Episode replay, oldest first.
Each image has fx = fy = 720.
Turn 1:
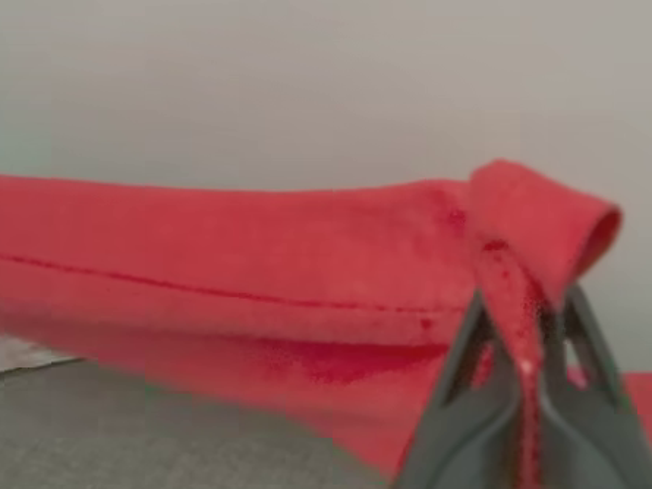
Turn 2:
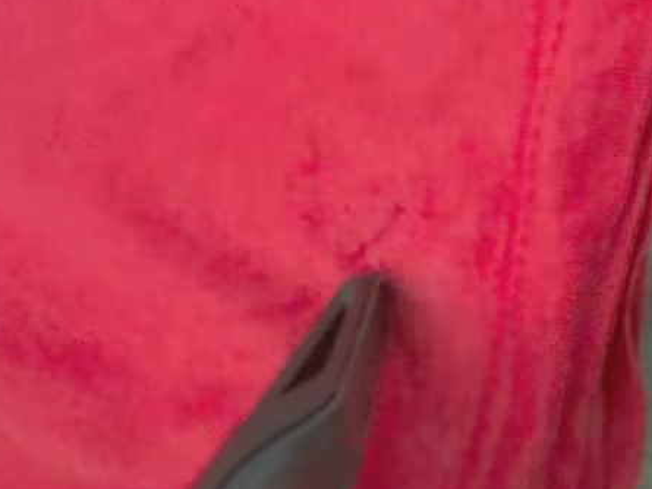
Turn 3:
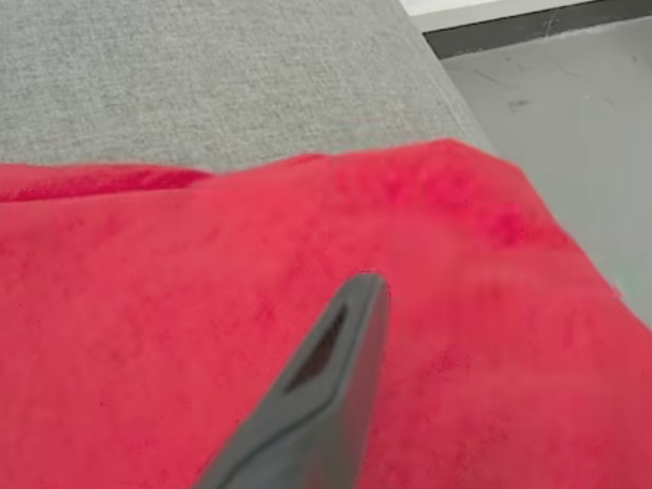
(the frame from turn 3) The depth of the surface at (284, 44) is 0.243 meters.
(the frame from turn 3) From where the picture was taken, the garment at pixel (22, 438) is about 0.139 meters away.
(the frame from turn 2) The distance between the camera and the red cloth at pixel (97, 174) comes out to 0.132 meters.
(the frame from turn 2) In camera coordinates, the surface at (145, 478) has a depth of 0.136 meters.
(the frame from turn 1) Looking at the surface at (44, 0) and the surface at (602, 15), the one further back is the surface at (44, 0).
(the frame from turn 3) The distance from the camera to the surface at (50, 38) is 0.227 meters.
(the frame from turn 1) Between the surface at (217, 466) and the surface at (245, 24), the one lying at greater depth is the surface at (245, 24).
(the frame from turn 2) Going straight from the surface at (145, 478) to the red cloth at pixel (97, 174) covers 0.053 meters.
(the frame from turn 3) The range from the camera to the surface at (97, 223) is 0.163 meters.
